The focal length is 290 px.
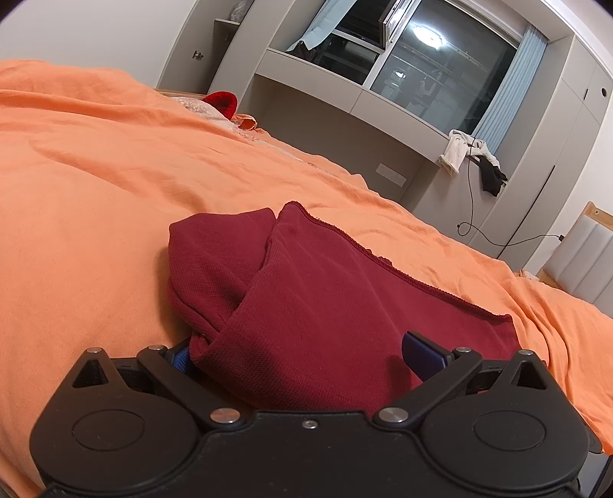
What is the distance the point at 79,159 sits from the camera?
0.201m

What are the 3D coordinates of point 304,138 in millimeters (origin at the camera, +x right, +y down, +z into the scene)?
(-44, -1005, 2163)

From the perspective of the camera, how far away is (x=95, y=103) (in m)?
0.307

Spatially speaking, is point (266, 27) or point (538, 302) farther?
point (266, 27)

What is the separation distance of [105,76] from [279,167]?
1.360ft

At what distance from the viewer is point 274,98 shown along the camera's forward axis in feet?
6.710

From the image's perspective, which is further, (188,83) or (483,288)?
(188,83)

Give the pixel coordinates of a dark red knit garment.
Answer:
(326, 307)

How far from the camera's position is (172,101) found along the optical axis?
538 mm

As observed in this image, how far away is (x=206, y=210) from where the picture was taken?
23.9 cm

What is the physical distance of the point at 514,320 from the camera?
0.431 meters

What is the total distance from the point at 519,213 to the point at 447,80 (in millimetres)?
1392

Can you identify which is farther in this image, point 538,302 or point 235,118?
point 235,118

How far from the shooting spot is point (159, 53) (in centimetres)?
125.7

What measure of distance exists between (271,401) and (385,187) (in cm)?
230.4

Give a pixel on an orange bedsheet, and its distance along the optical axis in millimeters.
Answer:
[96,184], 177 millimeters

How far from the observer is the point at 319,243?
26.5 cm

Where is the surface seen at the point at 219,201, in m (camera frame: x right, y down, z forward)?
(-0.094, -0.065, 0.284)

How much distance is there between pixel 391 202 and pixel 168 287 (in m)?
0.599
